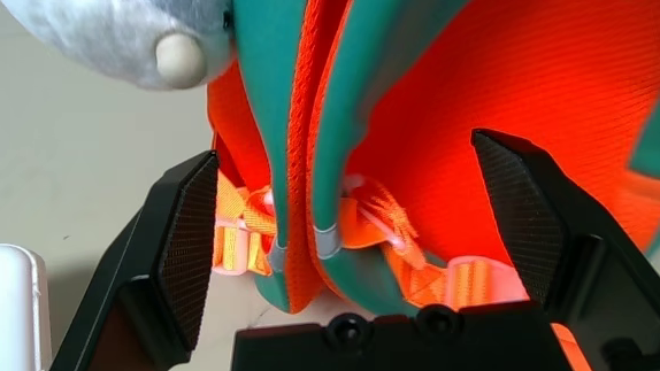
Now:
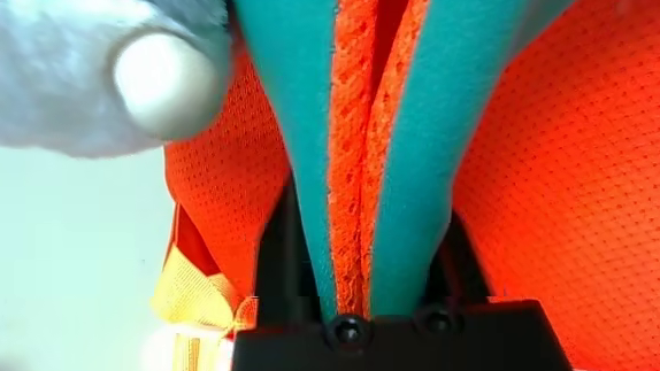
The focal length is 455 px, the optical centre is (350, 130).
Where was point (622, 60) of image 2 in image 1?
[532, 42]
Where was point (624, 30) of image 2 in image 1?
[533, 22]
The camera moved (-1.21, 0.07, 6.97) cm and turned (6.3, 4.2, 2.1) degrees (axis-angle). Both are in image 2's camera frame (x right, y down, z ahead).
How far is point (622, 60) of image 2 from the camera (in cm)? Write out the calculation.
Match in image 1: (532, 42)
Lens distortion: small
Without the rotation = (532, 42) rotated by (-6.3, -4.2, -2.1) degrees = (490, 89)
Parallax in x = 490 - 622 = -132 px
Pixels from centre = 490 - 350 = 140 px
Depth = (focal length × move right - pixels from centre × move ahead) / parallax = (455 × (-1.21) - 140 × 6.97) / (-132) = (-550.55 - 975.8) / (-132) = -1526.35 / (-132) = 11.6 cm
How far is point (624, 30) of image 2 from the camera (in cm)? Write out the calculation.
Match in image 1: (533, 22)
Lens distortion: small
Without the rotation = (533, 22) rotated by (-6.3, -4.2, -2.1) degrees = (489, 70)
Parallax in x = 489 - 624 = -135 px
Pixels from centre = 489 - 350 = 139 px
Depth = (focal length × move right - pixels from centre × move ahead) / parallax = (455 × (-1.21) - 139 × 6.97) / (-135) = (-550.55 - 968.83) / (-135) = -1519.38 / (-135) = 11.3 cm
